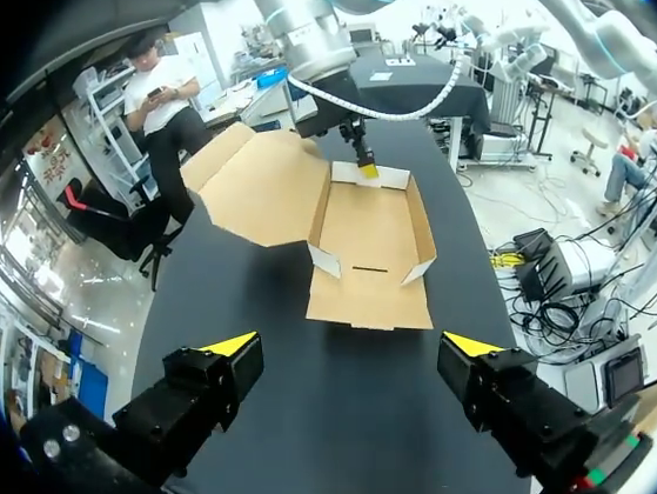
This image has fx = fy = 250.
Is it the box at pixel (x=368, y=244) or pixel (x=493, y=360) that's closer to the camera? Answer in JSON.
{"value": "pixel (x=493, y=360)"}
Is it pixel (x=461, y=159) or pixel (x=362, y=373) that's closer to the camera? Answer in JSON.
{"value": "pixel (x=362, y=373)"}
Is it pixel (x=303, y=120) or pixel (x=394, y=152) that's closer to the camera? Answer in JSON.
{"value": "pixel (x=303, y=120)"}
